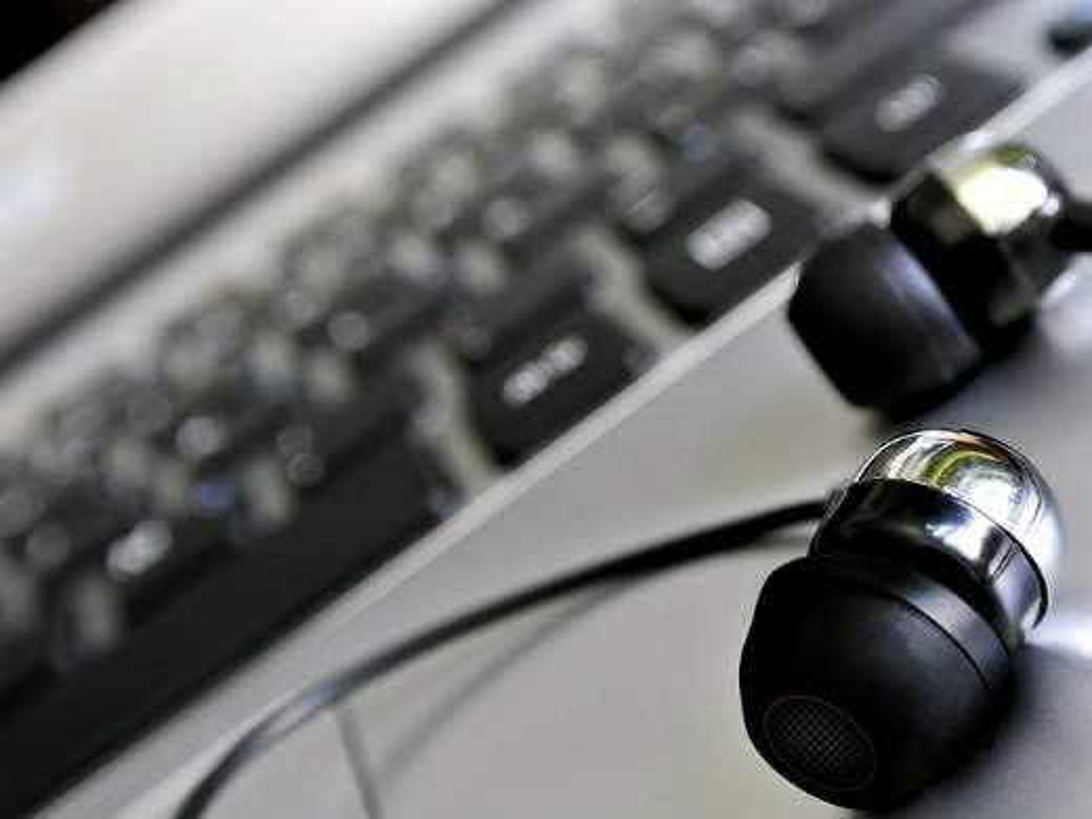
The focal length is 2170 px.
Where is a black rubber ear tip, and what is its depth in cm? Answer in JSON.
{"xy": [866, 679], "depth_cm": 9.8}
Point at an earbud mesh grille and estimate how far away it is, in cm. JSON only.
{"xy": [820, 744], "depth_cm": 10.0}
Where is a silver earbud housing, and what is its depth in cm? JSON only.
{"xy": [985, 496], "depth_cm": 10.3}
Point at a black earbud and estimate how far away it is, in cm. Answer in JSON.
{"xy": [958, 274], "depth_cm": 12.0}
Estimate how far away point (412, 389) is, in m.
0.155
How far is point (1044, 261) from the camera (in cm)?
12.1
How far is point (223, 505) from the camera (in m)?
0.157
